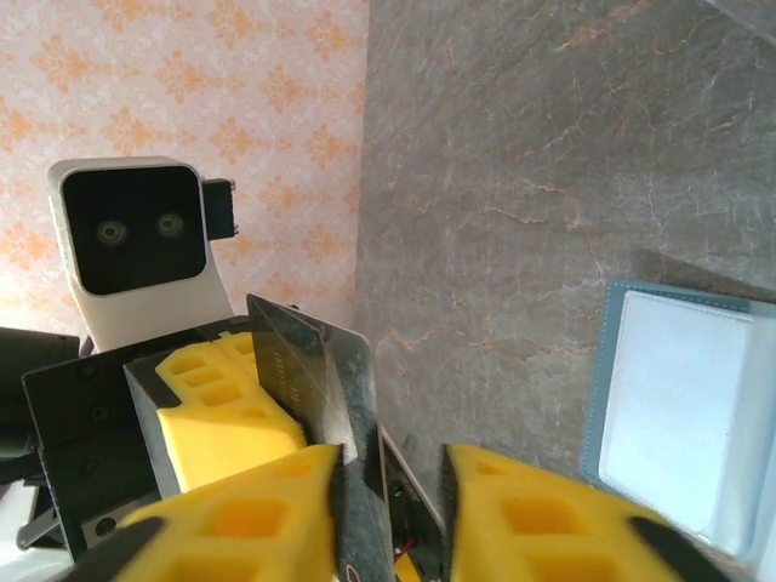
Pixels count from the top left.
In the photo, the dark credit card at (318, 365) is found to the left of the gripper.
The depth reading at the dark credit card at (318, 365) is 0.10 meters.
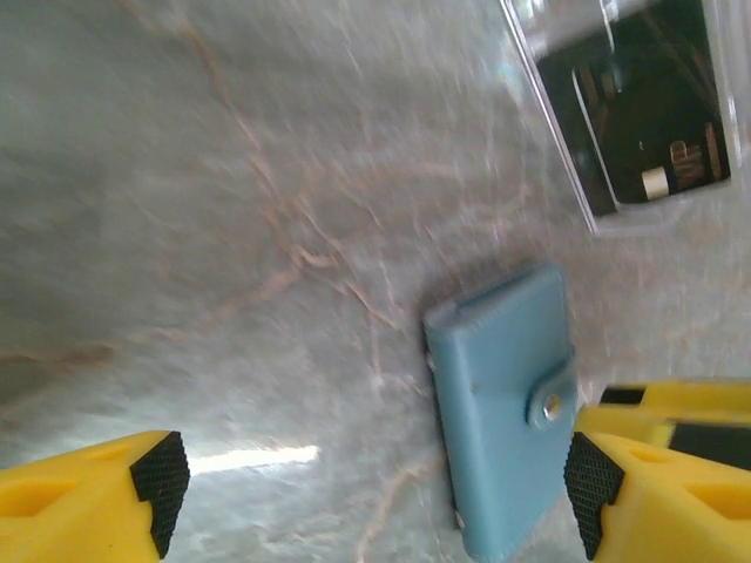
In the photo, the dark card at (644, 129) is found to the right of the gripper.
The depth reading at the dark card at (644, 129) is 0.19 meters.
